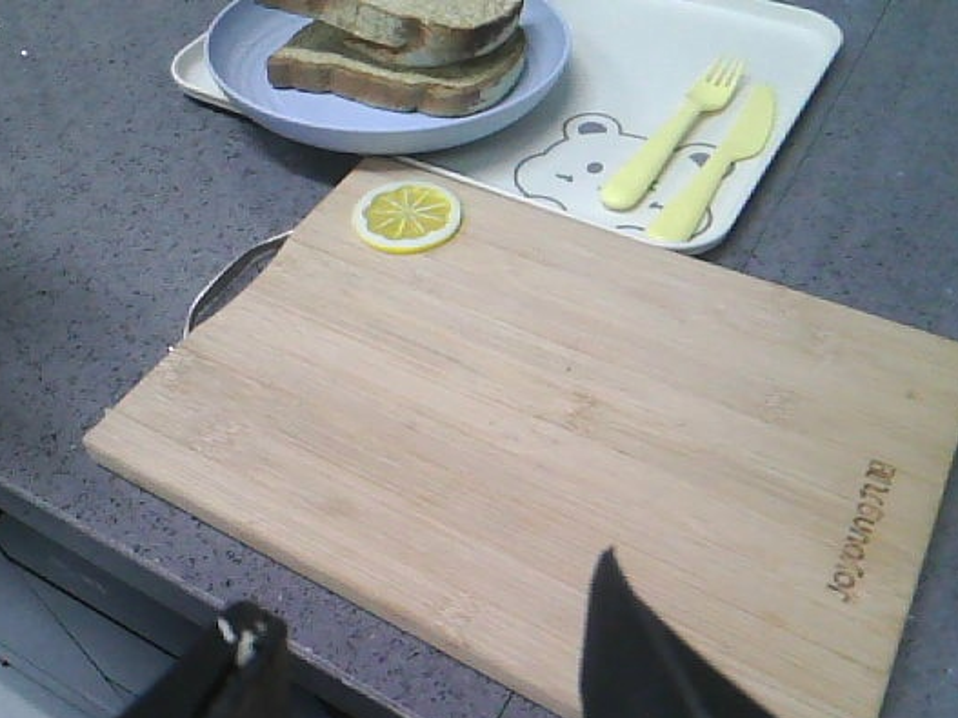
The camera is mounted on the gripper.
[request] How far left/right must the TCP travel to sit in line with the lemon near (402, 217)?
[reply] 0.010 metres to the left
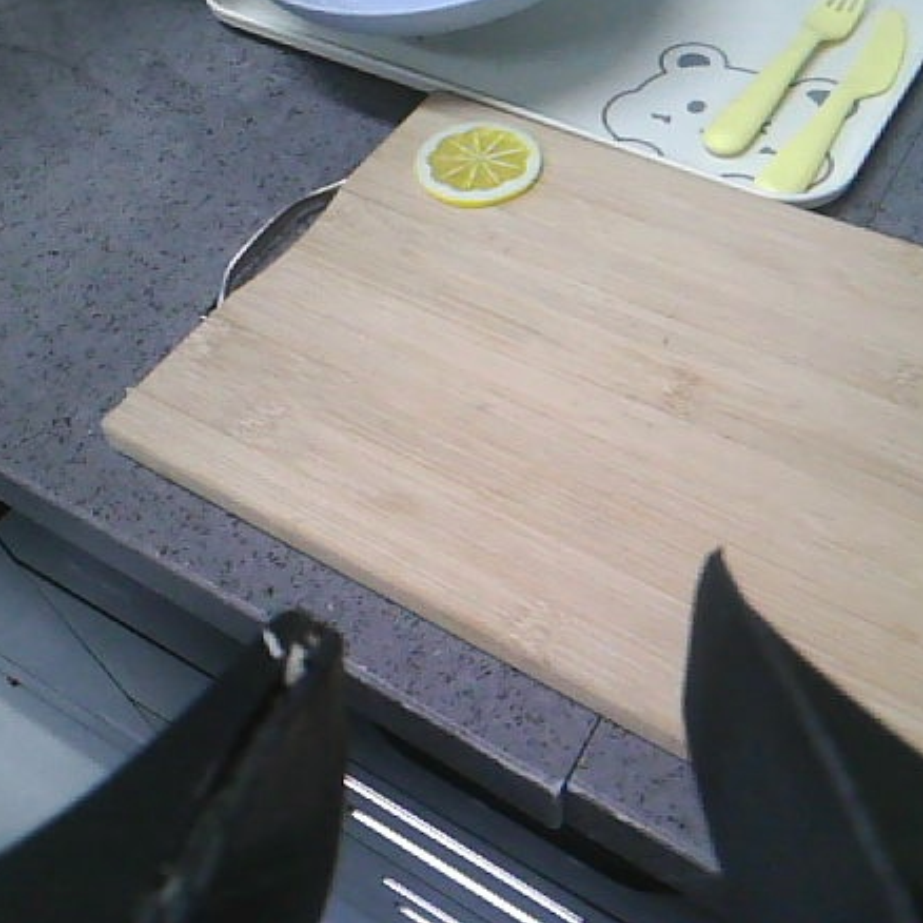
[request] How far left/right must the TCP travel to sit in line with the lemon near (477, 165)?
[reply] 0.010 metres to the left
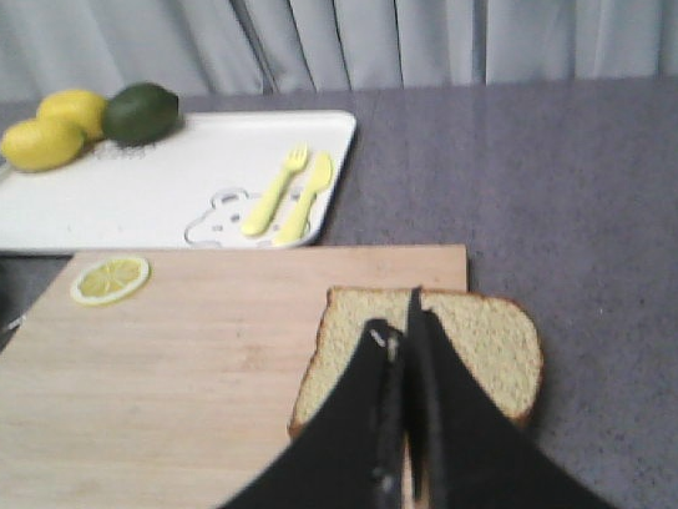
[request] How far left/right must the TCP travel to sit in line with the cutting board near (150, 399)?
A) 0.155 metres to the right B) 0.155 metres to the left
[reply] B
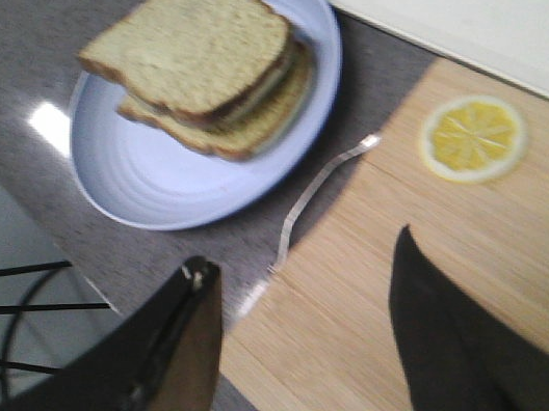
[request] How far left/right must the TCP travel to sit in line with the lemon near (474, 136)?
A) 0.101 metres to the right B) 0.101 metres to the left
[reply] A
